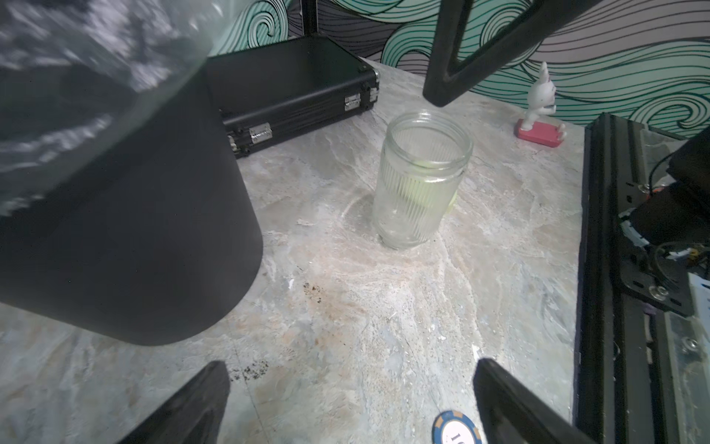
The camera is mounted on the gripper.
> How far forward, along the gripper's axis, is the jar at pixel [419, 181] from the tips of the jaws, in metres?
about 0.16 metres
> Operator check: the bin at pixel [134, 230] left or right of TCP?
left
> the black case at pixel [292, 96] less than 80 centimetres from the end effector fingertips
yes
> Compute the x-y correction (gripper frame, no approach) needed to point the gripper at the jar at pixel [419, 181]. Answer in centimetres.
right: 6 centimetres, then up: 2 centimetres
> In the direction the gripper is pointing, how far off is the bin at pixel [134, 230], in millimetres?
about 62 millimetres
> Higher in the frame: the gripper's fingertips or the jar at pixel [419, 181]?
the jar at pixel [419, 181]
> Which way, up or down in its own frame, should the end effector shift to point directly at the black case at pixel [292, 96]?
up
